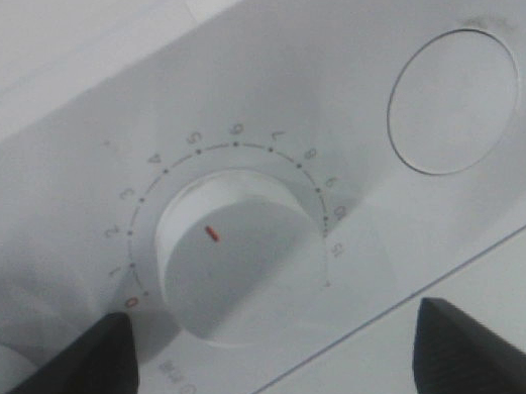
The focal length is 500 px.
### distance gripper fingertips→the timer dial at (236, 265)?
2.5 centimeters

